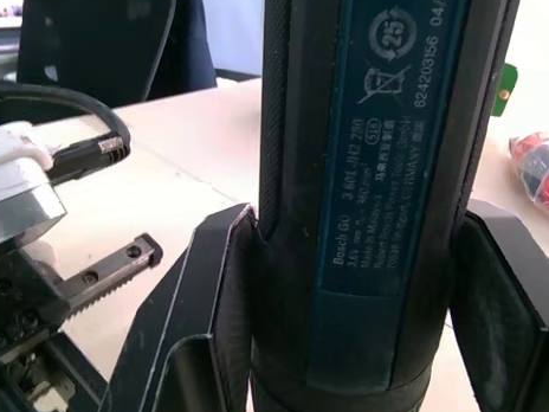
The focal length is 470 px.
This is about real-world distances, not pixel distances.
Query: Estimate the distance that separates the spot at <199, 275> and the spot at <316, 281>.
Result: about 1.8 centimetres
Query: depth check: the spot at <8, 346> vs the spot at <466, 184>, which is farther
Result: the spot at <8, 346>
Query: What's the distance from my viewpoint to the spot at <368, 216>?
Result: about 6.8 centimetres
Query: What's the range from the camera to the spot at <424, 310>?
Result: about 7.8 centimetres
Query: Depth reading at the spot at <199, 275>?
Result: about 7.0 centimetres
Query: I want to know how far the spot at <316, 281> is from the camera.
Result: about 7.4 centimetres
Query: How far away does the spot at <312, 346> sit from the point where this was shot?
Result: about 8.0 centimetres
